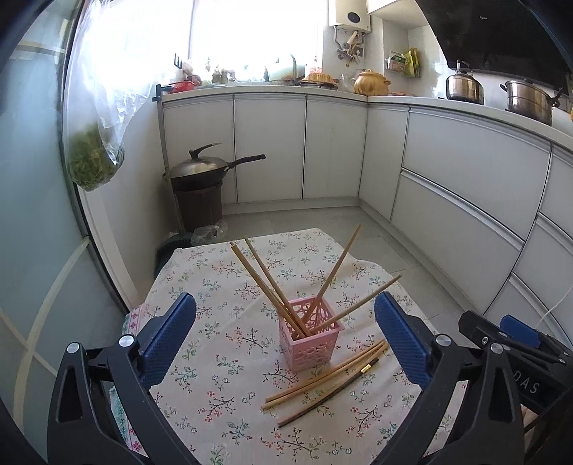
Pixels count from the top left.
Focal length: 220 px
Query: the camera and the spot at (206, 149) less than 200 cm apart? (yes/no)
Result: yes
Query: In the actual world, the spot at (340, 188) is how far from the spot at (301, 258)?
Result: 97.7 cm
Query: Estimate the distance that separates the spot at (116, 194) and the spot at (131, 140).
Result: 23.9 cm
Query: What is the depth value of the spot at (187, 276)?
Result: 48.1 cm
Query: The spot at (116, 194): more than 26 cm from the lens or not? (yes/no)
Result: yes
